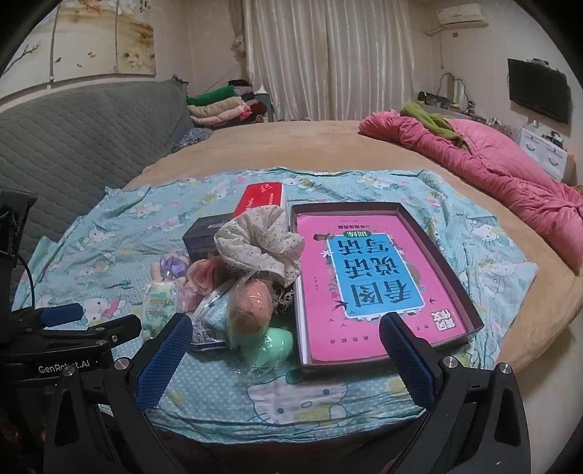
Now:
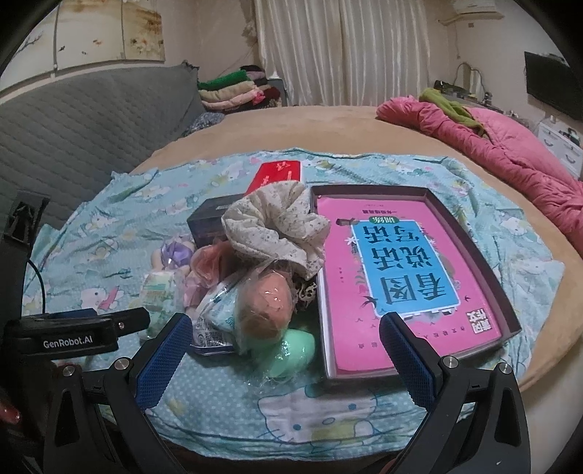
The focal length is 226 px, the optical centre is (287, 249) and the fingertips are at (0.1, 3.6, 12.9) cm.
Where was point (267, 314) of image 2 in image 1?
[251, 312]
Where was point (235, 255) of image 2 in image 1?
[226, 267]
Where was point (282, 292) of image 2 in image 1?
[263, 296]
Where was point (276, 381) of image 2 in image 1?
[261, 370]
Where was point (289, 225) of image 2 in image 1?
[269, 243]
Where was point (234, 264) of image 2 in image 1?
[225, 275]
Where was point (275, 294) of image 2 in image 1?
[258, 297]
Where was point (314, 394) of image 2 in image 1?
[293, 381]
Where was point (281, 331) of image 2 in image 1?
[264, 327]
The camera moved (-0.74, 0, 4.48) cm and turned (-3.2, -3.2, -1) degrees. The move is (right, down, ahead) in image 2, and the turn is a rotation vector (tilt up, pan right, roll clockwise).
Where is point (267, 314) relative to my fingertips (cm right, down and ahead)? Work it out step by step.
Same point in image 1: (251, 312)
Lens distortion: small
Corrected for the turn = (251, 312) rotated by (3.2, 3.2, 1) degrees = (263, 298)
Parallax in y = 298 - 314 = -16 px
Pixels from centre = 298 - 249 = 49 px
Depth = (focal length × move down - pixels from centre × move ahead) / parallax = (226 × 0 - 49 × 4.48) / (-16) = (0 - 219.52) / (-16) = -219.52 / (-16) = 13.7 cm
Right of the camera ≈ -1.3 cm
Down from the camera ≈ 4.1 cm
Offset = (right, down, depth) - fingertips = (-1.3, 4.1, 13.7) - (0.1, 3.6, 12.9) = (-1.4, 0.5, 0.8) cm
Between the fingers? maybe
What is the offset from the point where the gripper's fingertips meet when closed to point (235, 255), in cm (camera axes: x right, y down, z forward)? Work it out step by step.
Same point in image 1: (226, 267)
Lens distortion: small
Corrected for the turn = (226, 267) rotated by (3.2, 3.2, 1) degrees = (239, 253)
Parallax in x = 239 - 235 = 4 px, too small to triangulate
Depth ≈ 20.9 cm
Right of the camera = (x - centre x) × depth / focal length = (235 - 287) × 20.9 / 226 = -4.8 cm
Down from the camera = (y - centre y) × depth / focal length = (255 - 249) × 20.9 / 226 = 0.6 cm
Offset = (right, down, depth) - fingertips = (-4.8, 0.6, 20.9) - (0.1, 3.6, 12.9) = (-4.9, -3.0, 8.0) cm
Between the fingers? no
